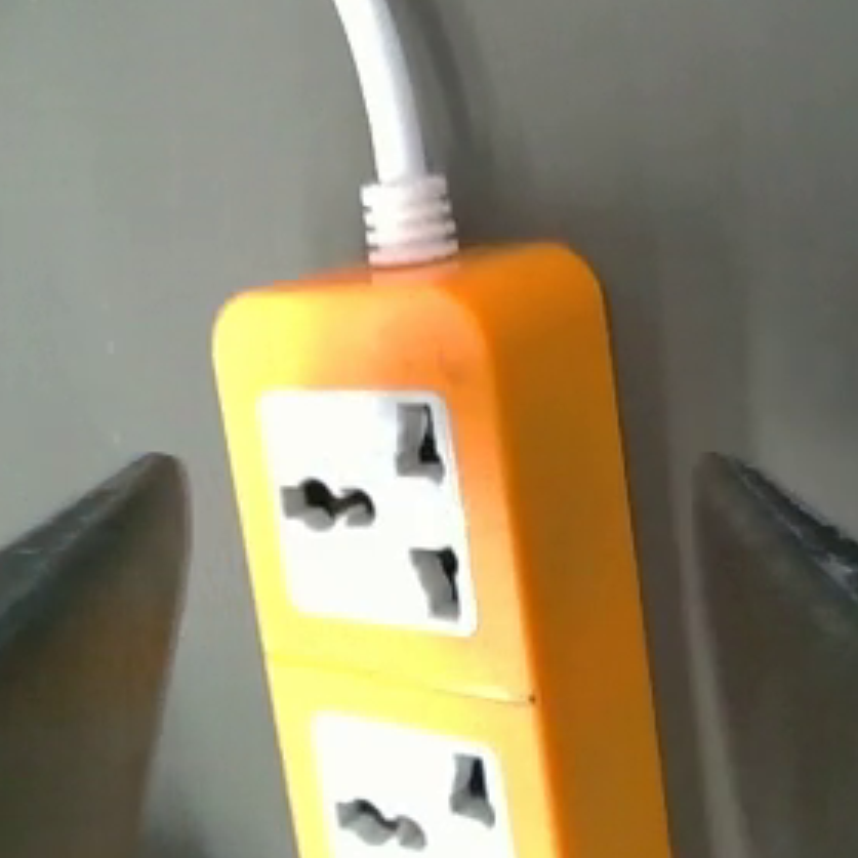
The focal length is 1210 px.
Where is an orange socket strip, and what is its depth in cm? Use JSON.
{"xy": [493, 336], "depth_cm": 15.2}
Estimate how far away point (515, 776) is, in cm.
16.0
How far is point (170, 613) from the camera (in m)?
0.138
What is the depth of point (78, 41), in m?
0.225
